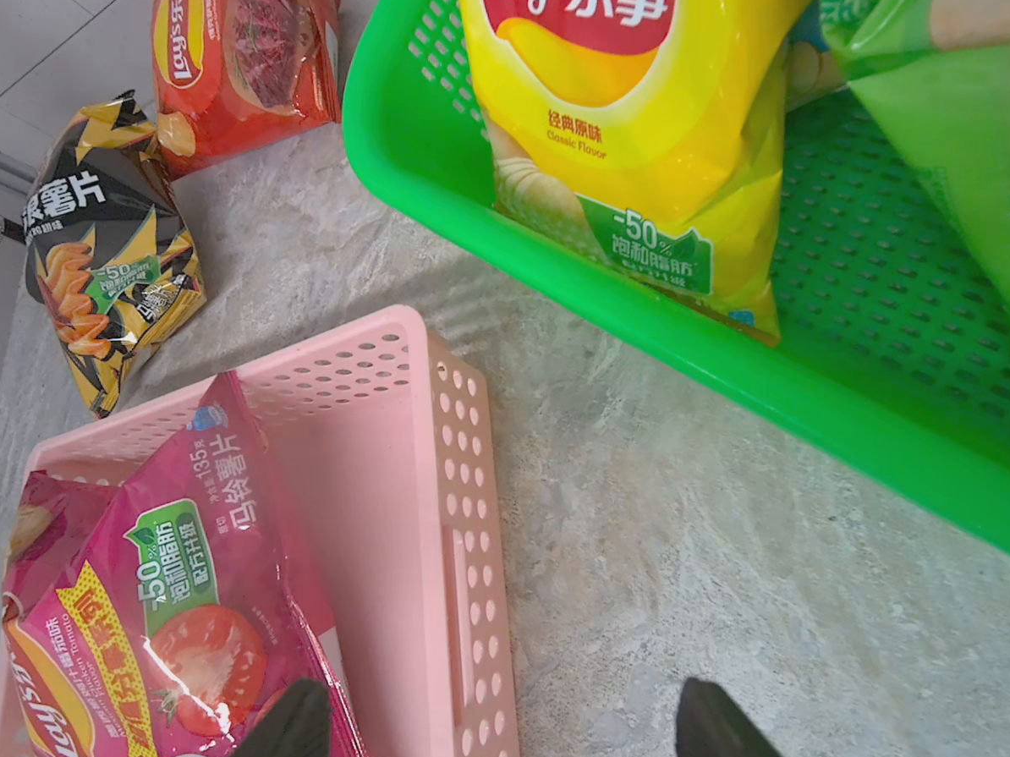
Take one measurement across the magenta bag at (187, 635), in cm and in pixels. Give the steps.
Real size ≈ 17.0 cm
Opposite edges: (14, 683), (326, 597)
Size in the image = √((326 - 14)² + (683 - 597)²) = 324 px
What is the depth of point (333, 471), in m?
0.36
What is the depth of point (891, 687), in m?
0.21
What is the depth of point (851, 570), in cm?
22.5
